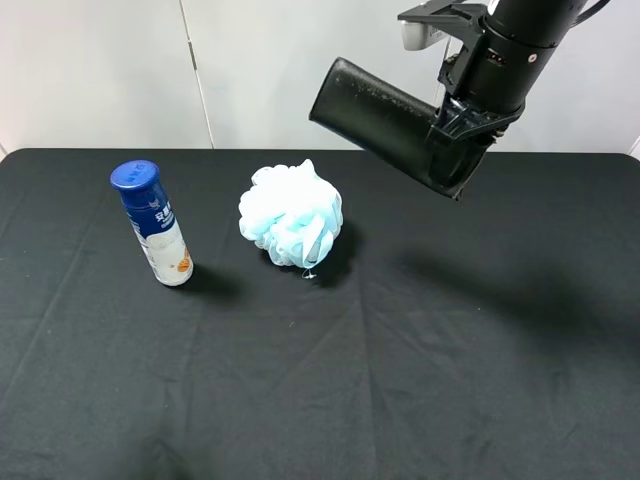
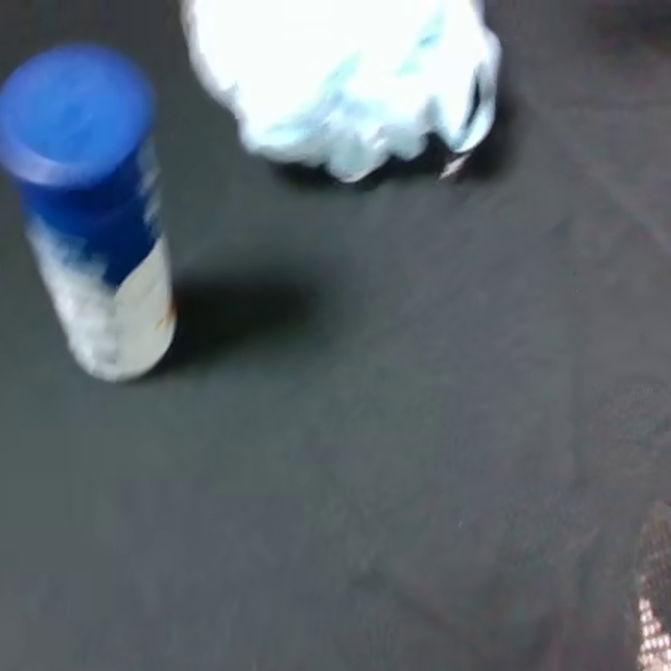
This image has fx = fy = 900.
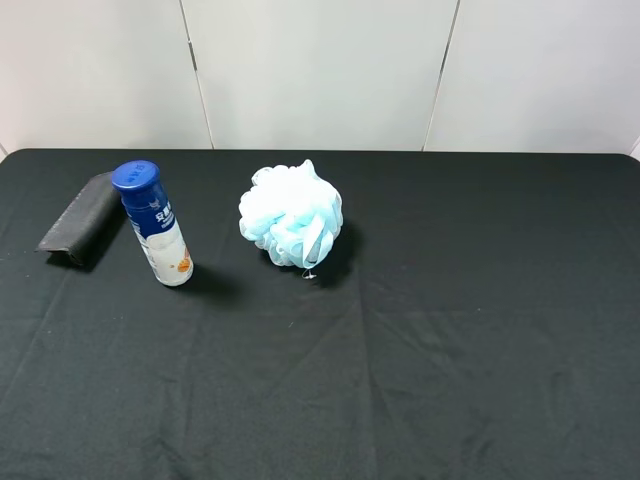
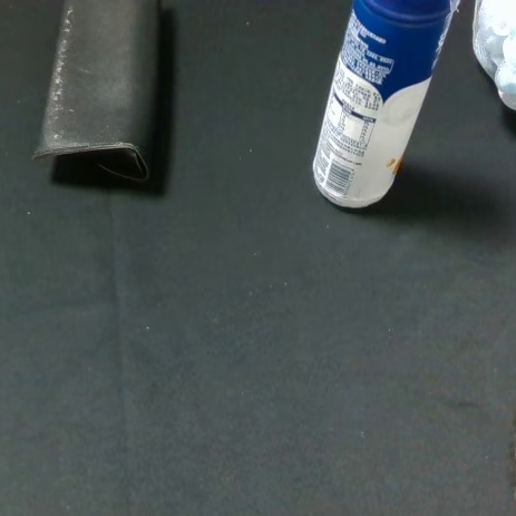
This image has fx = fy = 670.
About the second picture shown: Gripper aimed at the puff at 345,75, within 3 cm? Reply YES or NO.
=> NO.
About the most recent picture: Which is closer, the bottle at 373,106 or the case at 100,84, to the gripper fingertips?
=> Closest is the bottle.
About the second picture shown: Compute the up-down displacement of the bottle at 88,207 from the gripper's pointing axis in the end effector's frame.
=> 0.7 cm up.
